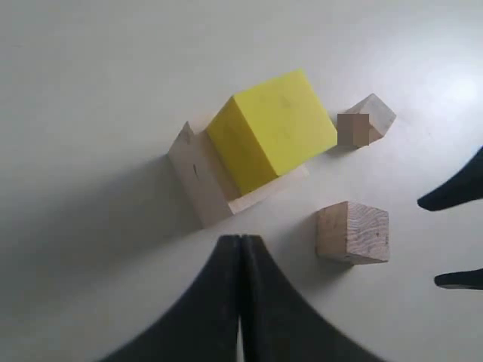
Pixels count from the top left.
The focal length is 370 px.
Q1. To swap the small cube near (352, 235) and the yellow cube near (274, 124), which way should someone at the camera slide the yellow cube near (274, 124), right or left?
A1. right

Q2. For a loop over y counting down from height-1 in top-left-origin pixel coordinates, which is reached first, the small cube near (352, 235) or the yellow cube near (274, 124)?
A2. the small cube

Q3. To have a horizontal scan of the image reach the small cube near (352, 235) before the yellow cube near (274, 124), should it begin at the right or left edge?
A3. right

